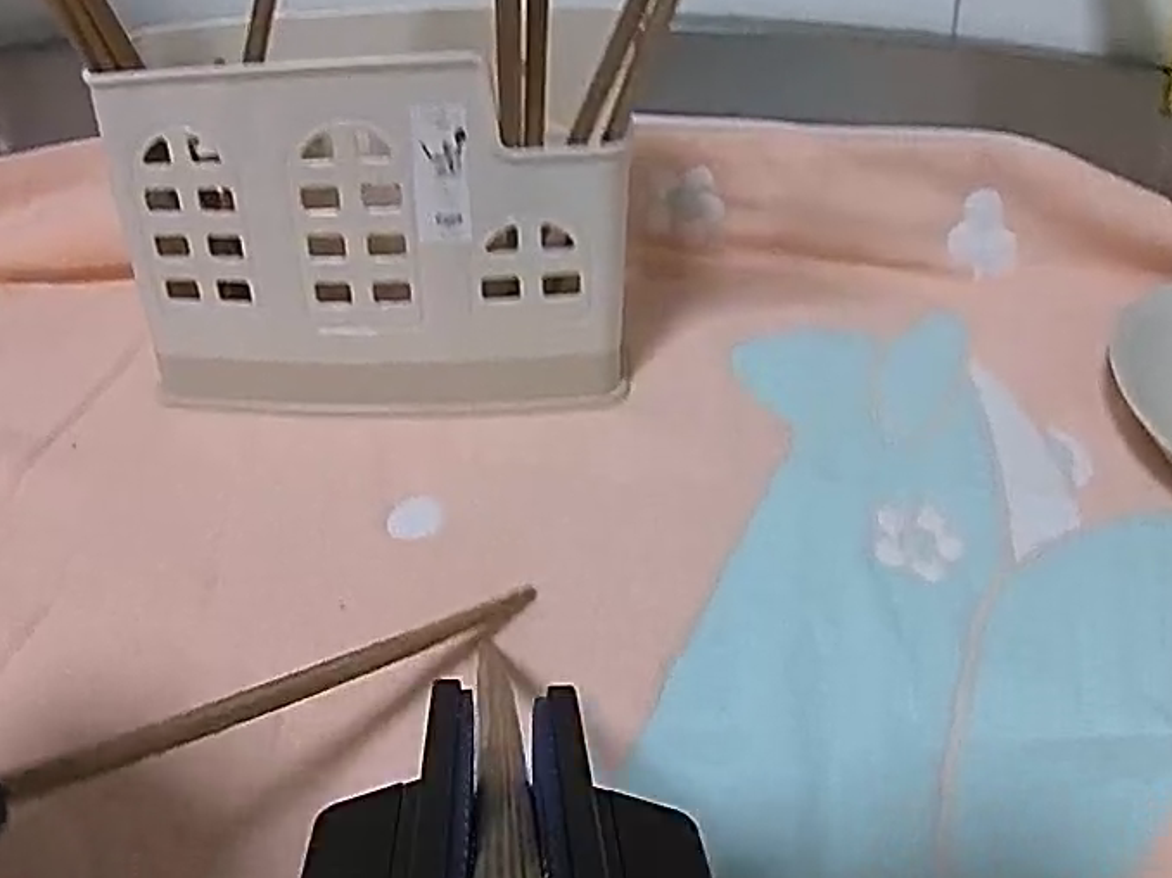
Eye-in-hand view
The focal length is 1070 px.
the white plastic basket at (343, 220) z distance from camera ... 36.6cm.
